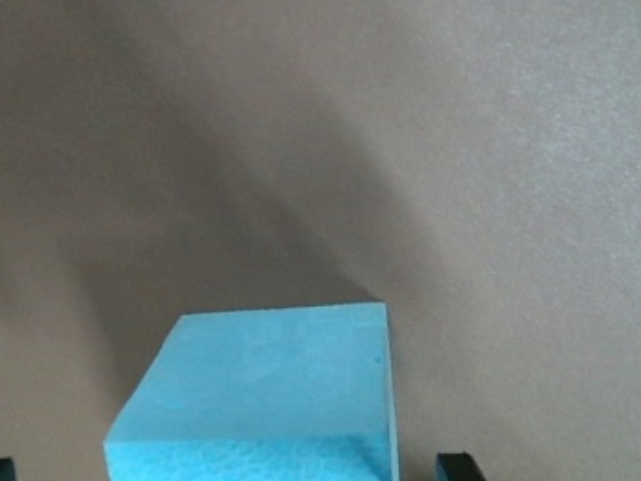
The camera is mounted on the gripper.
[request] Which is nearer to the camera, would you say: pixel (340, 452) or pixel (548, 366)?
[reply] Pixel (340, 452) is closest.
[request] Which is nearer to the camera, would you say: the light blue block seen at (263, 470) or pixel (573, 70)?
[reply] The light blue block seen at (263, 470) is closest.
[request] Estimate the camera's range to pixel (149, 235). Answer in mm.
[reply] About 192 millimeters from the camera.
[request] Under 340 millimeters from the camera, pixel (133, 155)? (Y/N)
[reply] Y
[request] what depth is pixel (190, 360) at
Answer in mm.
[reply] Its depth is about 171 millimeters.
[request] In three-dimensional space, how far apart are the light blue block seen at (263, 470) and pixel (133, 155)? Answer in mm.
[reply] The distance is about 89 millimeters.
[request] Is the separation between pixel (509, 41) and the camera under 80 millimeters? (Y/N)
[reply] N
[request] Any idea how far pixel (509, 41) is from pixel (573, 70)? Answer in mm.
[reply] Looks like 17 millimeters.
